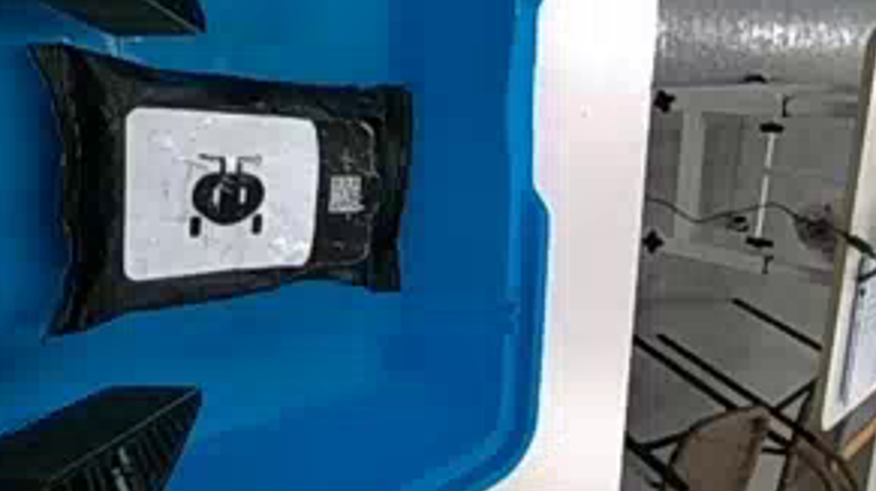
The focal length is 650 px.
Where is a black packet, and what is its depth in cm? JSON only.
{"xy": [236, 185], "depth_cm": 21.9}
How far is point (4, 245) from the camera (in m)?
0.208
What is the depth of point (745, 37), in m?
2.038
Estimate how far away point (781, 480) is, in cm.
175.9
